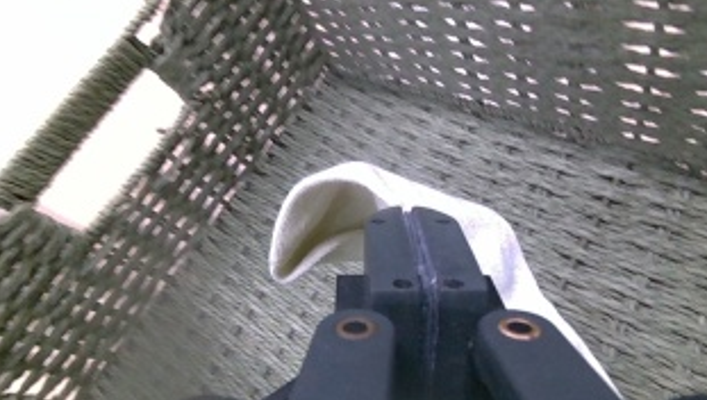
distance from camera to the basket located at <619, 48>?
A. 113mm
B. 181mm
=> B
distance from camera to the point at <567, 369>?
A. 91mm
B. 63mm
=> B
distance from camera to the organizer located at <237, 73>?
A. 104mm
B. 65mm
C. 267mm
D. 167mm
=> C
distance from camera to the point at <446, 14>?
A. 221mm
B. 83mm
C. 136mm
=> A
